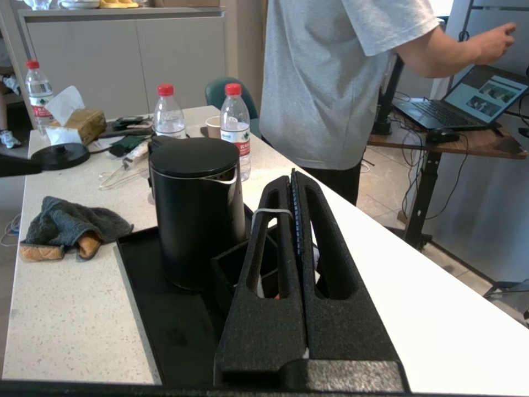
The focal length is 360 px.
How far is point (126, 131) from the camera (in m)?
1.042
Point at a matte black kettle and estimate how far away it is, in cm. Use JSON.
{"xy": [196, 209], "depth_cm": 45.1}
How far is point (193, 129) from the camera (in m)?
1.090
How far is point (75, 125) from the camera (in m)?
0.950
